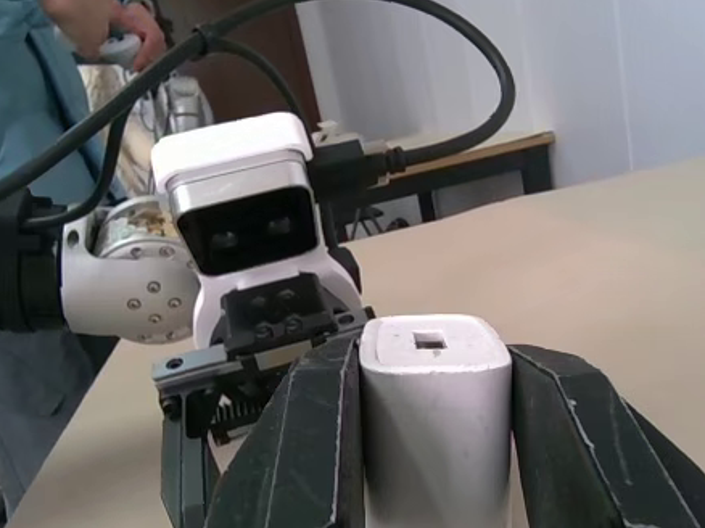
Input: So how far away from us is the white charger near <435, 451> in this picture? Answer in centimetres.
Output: 8.8 centimetres
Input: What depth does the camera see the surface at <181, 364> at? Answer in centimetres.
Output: 21.1 centimetres
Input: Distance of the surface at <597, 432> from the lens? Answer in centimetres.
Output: 6.6 centimetres
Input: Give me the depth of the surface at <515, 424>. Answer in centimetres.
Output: 8.9 centimetres
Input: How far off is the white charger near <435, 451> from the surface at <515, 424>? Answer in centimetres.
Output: 1.2 centimetres
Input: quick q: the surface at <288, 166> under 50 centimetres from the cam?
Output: yes
